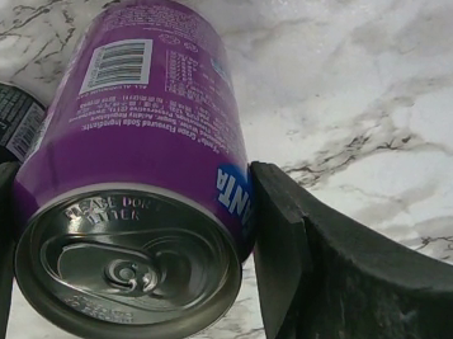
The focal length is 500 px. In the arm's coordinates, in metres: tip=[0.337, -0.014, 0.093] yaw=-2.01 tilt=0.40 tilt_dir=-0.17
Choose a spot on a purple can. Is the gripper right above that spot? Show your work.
Purple can: at (133, 145)
Spot straight below the gripper: (138, 170)
Gap right in the picture ≈ 0.003 m
Gap up in the picture ≈ 0.028 m
Picture right, in the arm's axes = (cos(yaw), sin(yaw)) = (cos(-2.01), sin(-2.01)) = (-0.425, -0.905)
Picture up, in the arm's axes = (-sin(yaw), cos(yaw)) = (0.905, -0.425)
Move = gap right * picture right + gap up * picture up = 0.003 * (-0.425, -0.905) + 0.028 * (0.905, -0.425) = (0.024, -0.015) m
New position = tip + move = (0.337, -0.014) + (0.024, -0.015) = (0.361, -0.029) m
Length of the move = sqrt(0.024^2 + (-0.015)^2) = 0.028 m
Lined up (within 0.02 m)? 0.028 >= 0.02, so no
